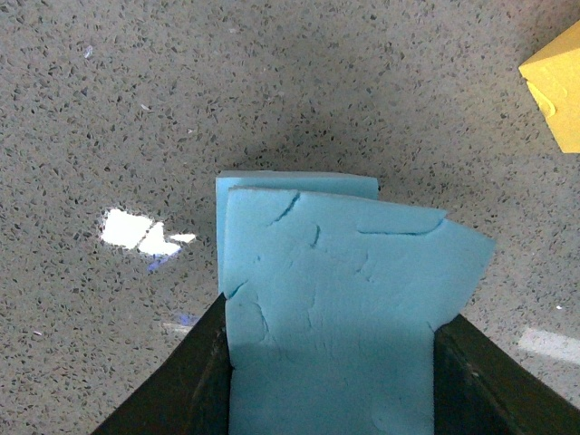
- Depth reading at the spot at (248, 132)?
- About 0.181 m.
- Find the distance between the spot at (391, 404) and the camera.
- I'd say 0.078 m.
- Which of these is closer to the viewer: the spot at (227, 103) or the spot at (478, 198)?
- The spot at (227, 103) is closest.
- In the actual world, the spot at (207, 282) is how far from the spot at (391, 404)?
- Around 0.130 m.
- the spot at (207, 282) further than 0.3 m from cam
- no
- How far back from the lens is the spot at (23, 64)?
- 0.160 m or so.
